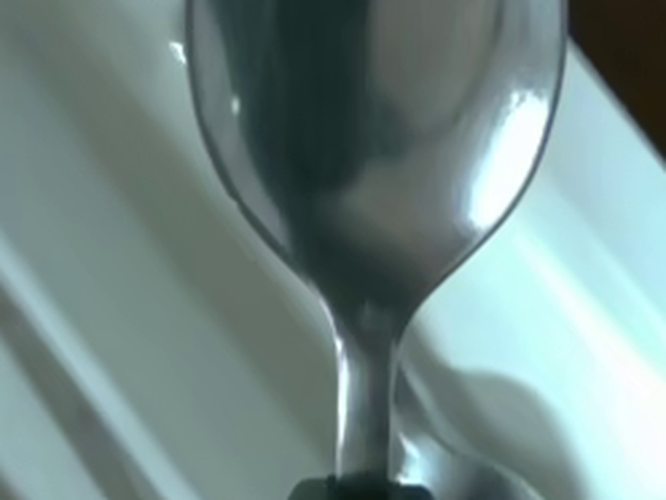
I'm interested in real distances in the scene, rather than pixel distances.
### How distant is point column 14, row 76 from point column 404, row 1?
147 mm.

### Could you work out the distance between point column 594, row 28 and point column 610, row 237?
71 mm.

### Could you estimate how far point column 562, row 479 is from the camera?
214 mm.

### Depth of point column 404, row 1 from the viewer?
96 mm.

### Compute the depth difference, point column 286, row 345 minus point column 610, row 237.
54 mm.

### Point column 224, row 409 — depth?
222 mm.

